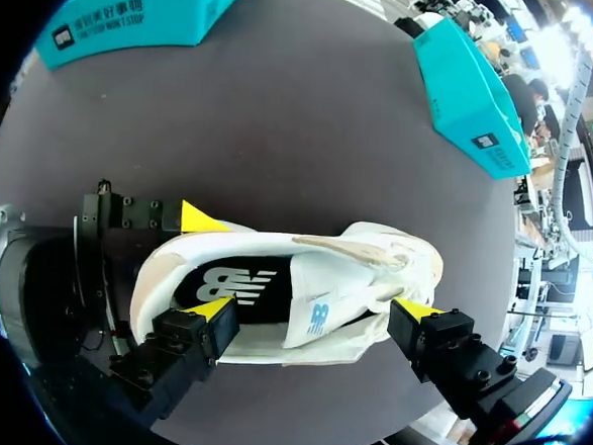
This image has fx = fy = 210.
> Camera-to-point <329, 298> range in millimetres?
120 mm.
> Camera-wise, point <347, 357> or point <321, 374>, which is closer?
Point <347, 357>.
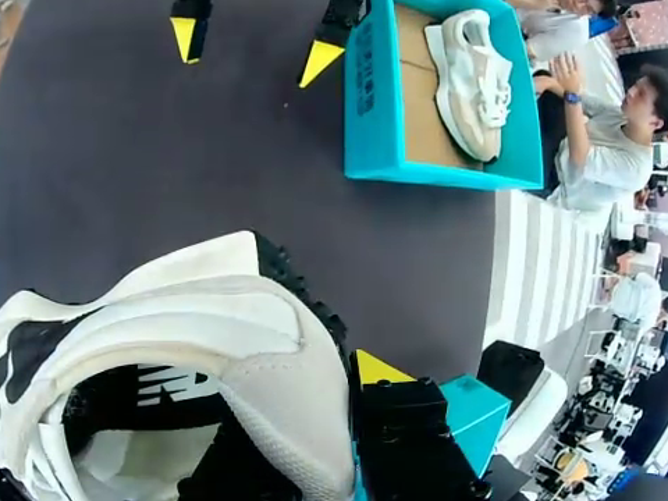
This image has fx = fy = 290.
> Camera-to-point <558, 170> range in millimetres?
922 mm.
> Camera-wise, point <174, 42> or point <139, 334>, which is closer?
Point <139, 334>.
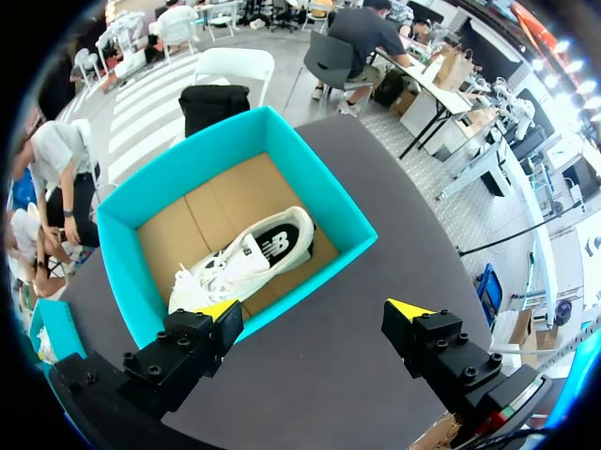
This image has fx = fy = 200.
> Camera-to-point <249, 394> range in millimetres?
272 mm.
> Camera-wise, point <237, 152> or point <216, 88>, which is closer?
Point <237, 152>.
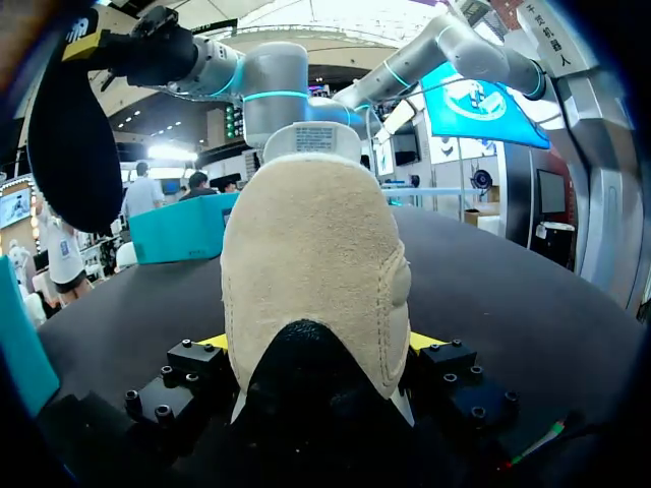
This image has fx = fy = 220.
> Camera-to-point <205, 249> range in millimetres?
429 mm.
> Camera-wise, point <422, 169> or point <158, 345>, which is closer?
Point <158, 345>.
